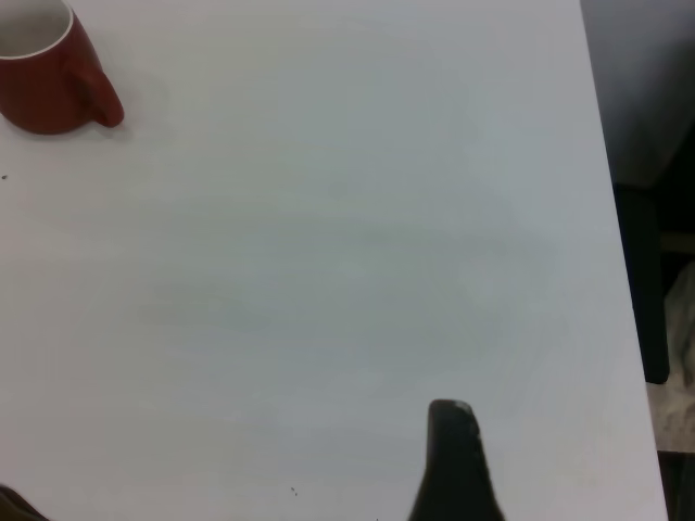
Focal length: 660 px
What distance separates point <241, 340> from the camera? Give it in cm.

Roughly 48.3cm.

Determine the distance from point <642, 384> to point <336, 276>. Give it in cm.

Approximately 23.6cm.

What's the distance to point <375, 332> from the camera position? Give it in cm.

Around 49.0cm.

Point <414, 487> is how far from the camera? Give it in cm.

Its depth is about 43.9cm.

